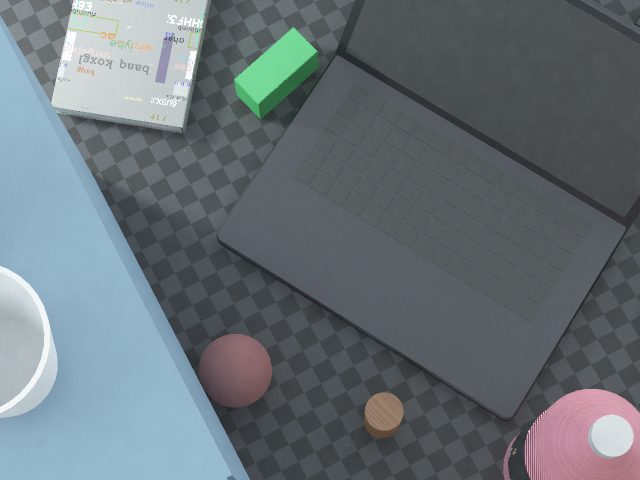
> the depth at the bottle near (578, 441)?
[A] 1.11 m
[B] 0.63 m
[A] 1.11 m
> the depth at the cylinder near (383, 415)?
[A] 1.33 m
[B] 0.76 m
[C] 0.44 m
[A] 1.33 m
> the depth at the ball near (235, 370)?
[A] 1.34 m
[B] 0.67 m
[A] 1.34 m
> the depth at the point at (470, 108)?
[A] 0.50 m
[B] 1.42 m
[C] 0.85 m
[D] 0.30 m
[B] 1.42 m
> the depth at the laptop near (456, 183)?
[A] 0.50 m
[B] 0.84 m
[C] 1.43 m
[C] 1.43 m
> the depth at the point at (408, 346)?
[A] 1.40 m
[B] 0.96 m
[A] 1.40 m
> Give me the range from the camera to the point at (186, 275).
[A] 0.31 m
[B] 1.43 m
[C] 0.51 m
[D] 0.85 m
[B] 1.43 m
